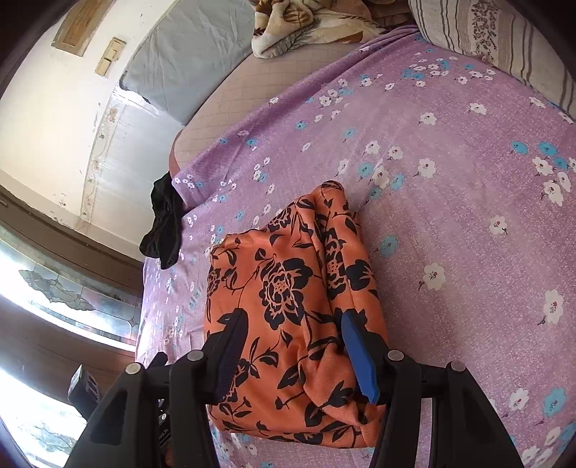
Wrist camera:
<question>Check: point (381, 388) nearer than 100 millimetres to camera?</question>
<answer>Yep</answer>
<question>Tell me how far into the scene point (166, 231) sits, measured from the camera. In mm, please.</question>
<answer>It's about 657 millimetres away.</answer>
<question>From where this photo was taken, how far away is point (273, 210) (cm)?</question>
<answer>It's 36.3 centimetres away.</answer>
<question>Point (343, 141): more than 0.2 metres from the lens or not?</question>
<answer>Yep</answer>
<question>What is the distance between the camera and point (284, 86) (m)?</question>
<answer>Maybe 0.399 metres.</answer>
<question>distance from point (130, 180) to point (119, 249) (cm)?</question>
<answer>53.3 centimetres or so.</answer>
